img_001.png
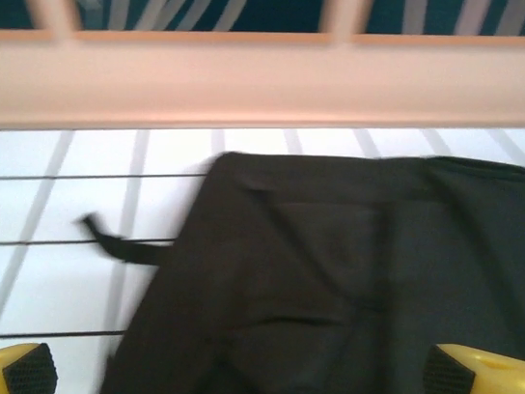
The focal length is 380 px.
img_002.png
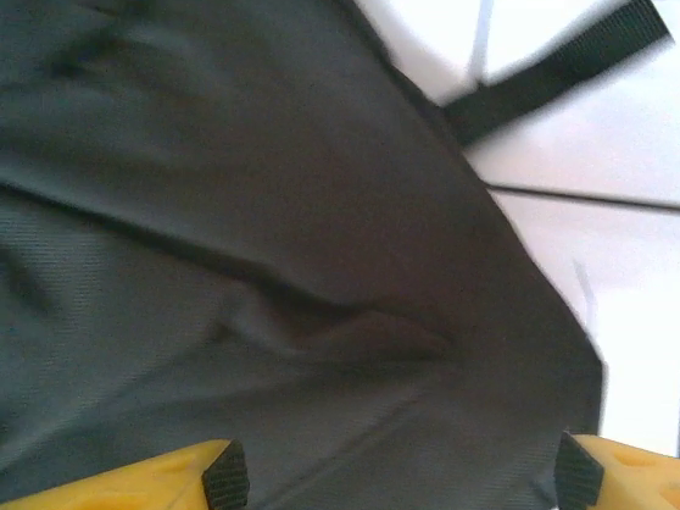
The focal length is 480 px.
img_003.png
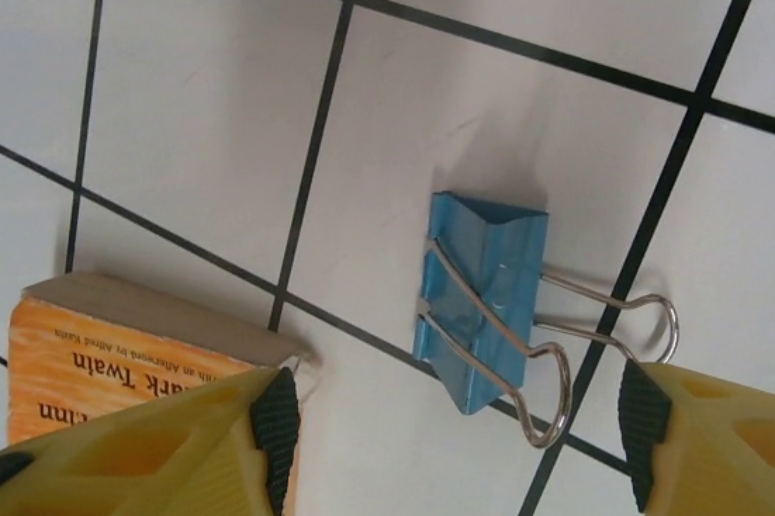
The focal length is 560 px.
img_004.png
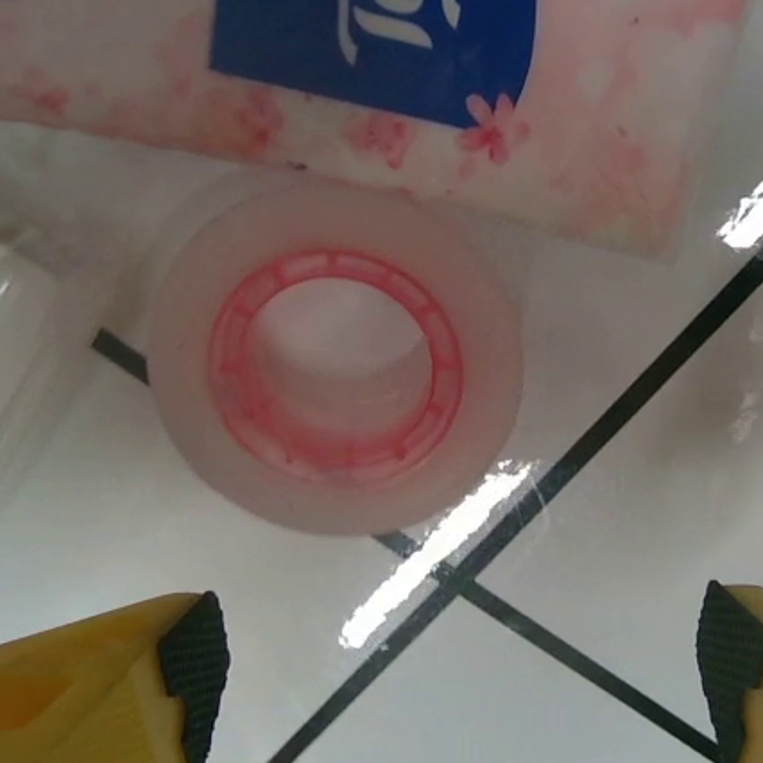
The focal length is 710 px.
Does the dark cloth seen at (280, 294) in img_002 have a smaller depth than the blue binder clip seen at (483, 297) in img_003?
Nope

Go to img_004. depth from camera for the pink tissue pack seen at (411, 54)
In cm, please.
7

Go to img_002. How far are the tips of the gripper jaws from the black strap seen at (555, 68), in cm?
19

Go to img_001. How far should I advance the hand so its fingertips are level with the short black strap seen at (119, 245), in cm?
26

